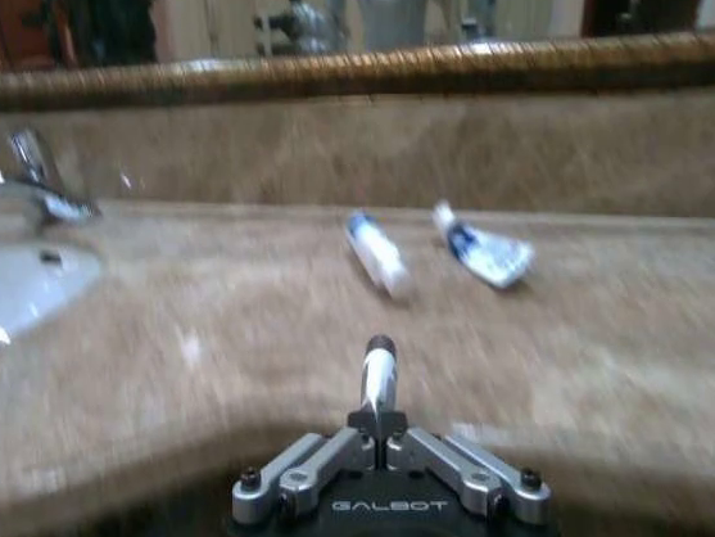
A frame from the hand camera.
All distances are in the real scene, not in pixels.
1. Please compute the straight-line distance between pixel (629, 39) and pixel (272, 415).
54.2 centimeters
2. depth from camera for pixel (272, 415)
31.4 centimeters
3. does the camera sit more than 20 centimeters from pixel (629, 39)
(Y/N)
Y
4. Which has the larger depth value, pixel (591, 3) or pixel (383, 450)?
pixel (591, 3)
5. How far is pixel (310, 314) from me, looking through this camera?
43.7 centimeters
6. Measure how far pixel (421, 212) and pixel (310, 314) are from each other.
27.9 centimeters
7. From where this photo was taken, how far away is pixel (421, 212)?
65.1 centimeters
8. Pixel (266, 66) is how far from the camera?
63.3 centimeters
